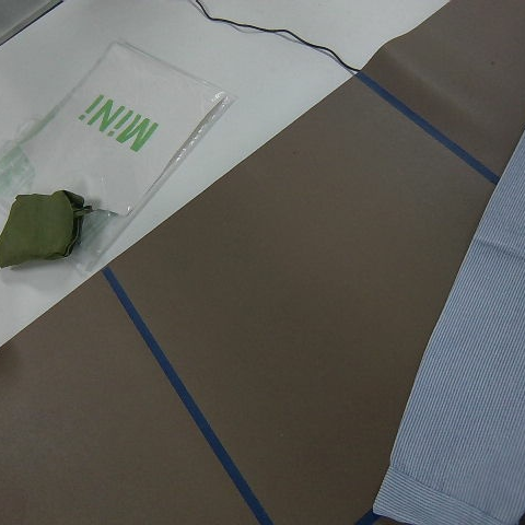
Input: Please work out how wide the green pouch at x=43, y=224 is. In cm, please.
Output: The green pouch at x=43, y=224: about 12.5 centimeters.
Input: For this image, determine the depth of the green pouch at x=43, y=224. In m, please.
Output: Close to 0.732 meters.
